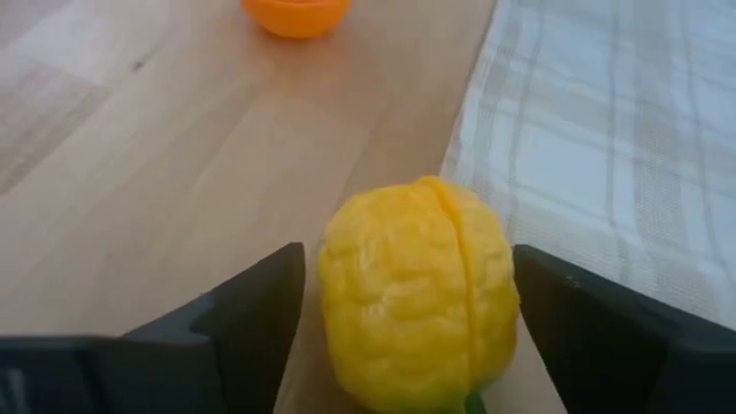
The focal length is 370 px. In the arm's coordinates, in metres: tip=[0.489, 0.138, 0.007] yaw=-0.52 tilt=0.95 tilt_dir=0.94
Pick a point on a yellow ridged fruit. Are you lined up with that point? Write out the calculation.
Yellow ridged fruit: at (420, 297)
Going straight down, the gripper lands at: (402, 267)
Offset right in the image: about -0.003 m
Offset up in the image: about -0.018 m
Image right, in the arm's axes = (cos(yaw), sin(yaw)) = (cos(-0.52), sin(-0.52)) = (0.868, -0.497)
Image up, in the arm's axes = (-sin(yaw), cos(yaw)) = (0.497, 0.868)
Move = offset right * image right + offset up * image up = -0.003 * (0.868, -0.497) + (-0.018) * (0.497, 0.868) = (-0.012, -0.014) m
New position = tip + move = (0.489, 0.138) + (-0.012, -0.014) = (0.477, 0.124) m
Distance to move = sqrt((-0.012)^2 + (-0.014)^2) = 0.018 m
Lined up (within 0.02 m)? 0.018 < 0.02, so yes
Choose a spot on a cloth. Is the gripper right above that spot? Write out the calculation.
Cloth: at (591, 150)
Going straight down, the gripper lands at: (402, 267)
Offset right in the image: about 0.085 m
Offset up in the image: about 0.060 m
Image right, in the arm's axes = (cos(yaw), sin(yaw)) = (cos(-0.52), sin(-0.52)) = (0.868, -0.497)
Image up, in the arm's axes = (-sin(yaw), cos(yaw)) = (0.497, 0.868)
Move = offset right * image right + offset up * image up = 0.085 * (0.868, -0.497) + 0.060 * (0.497, 0.868) = (0.104, 0.010) m
New position = tip + move = (0.489, 0.138) + (0.104, 0.010) = (0.593, 0.148) m
Distance to move = sqrt(0.104^2 + 0.010^2) = 0.104 m
Lined up (within 0.02 m)? 0.104 >= 0.02, so no
